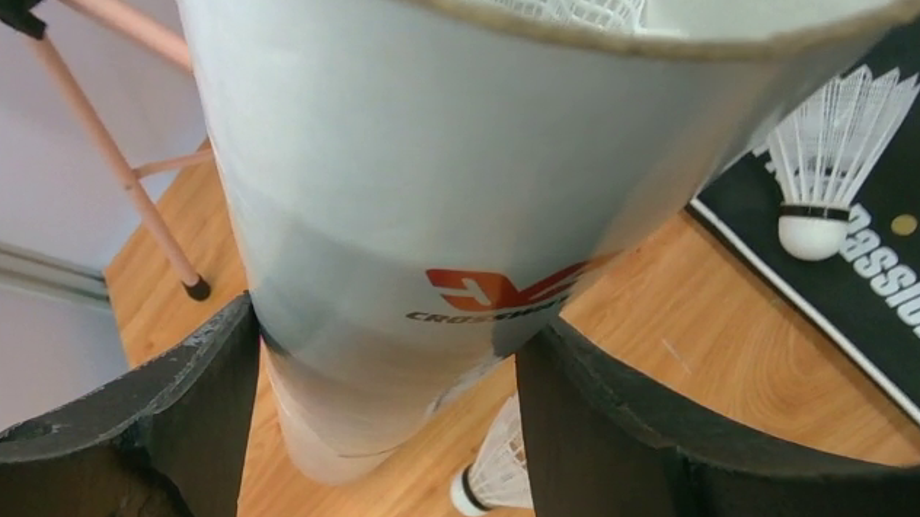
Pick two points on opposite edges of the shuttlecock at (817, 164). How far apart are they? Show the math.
Real size ≈ 7.8 cm
Edges: (780, 239), (867, 68)
Size in pixels = √((867 - 780)² + (239 - 68)²) = 192 px
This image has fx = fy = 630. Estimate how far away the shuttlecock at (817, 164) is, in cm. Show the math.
Distance from the camera = focal length · real size / size in pixels = 630 · 7.8 / 192 = 25.6 cm
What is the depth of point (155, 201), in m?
0.709
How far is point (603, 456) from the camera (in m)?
0.087
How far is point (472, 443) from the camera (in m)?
0.379
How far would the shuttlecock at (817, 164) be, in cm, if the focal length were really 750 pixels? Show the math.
Distance from the camera = focal length · real size / size in pixels = 750 · 7.8 / 192 = 30.5 cm
